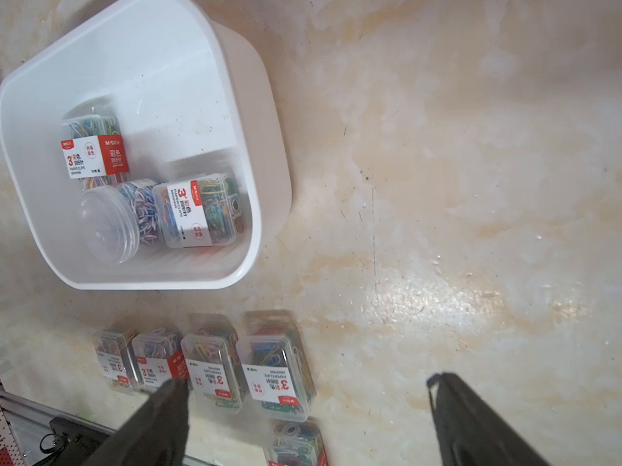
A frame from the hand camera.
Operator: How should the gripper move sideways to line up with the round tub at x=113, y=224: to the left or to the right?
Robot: Left
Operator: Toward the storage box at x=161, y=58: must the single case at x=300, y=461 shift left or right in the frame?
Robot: Left
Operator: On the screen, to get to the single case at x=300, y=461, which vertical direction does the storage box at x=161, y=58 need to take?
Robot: Down
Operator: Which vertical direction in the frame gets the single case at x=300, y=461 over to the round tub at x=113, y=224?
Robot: Up
